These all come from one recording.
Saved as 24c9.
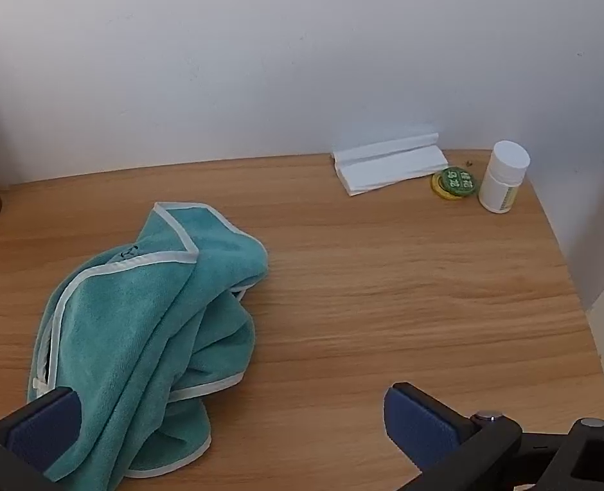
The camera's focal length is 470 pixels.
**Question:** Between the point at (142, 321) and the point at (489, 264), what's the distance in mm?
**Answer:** 329 millimetres.

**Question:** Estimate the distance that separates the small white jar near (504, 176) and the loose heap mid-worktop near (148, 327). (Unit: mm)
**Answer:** 365 millimetres.

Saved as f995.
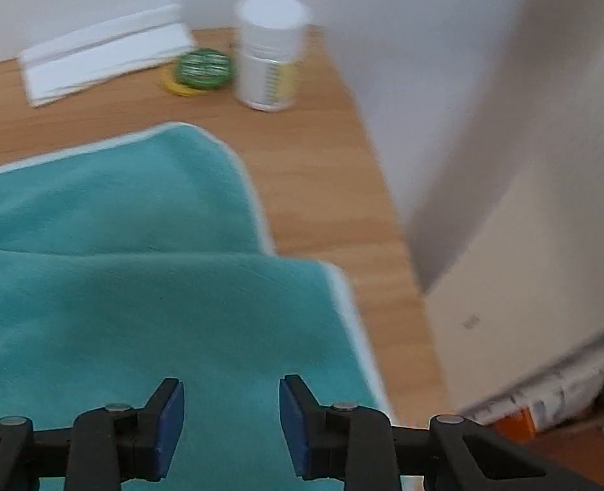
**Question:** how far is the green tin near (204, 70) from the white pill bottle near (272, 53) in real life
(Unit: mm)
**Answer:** 63 millimetres.

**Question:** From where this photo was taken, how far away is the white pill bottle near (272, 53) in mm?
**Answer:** 270 millimetres.

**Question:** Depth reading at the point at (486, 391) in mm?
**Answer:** 478 millimetres.

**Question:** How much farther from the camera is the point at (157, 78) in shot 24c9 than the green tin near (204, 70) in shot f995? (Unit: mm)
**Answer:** 148 millimetres.

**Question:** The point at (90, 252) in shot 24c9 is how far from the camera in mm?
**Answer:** 471 millimetres.

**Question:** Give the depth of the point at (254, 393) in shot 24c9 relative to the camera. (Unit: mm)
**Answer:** 378 millimetres.

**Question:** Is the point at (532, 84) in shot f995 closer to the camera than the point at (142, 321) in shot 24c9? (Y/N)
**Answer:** N.

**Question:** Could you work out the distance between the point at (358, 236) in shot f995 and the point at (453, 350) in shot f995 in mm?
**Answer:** 345 millimetres.

